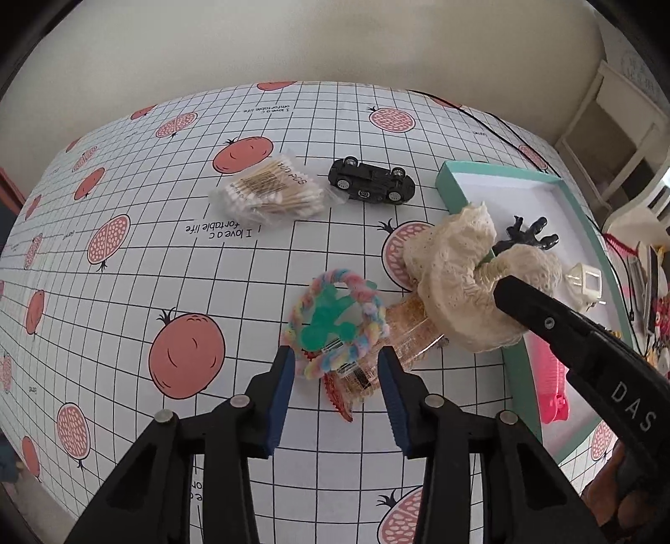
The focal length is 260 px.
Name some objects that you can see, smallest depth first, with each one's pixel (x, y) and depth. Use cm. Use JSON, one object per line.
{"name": "pastel fluffy ring", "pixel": [374, 327], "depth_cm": 14.3}
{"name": "green plastic toy", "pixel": [328, 308], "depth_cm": 15.4}
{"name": "clear plastic bottle", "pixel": [412, 333], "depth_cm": 15.6}
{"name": "black plastic toy", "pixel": [527, 237], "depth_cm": 18.6}
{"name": "cotton swab pack", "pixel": [279, 187], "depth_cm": 18.6}
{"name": "black toy car", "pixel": [363, 182], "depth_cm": 20.1}

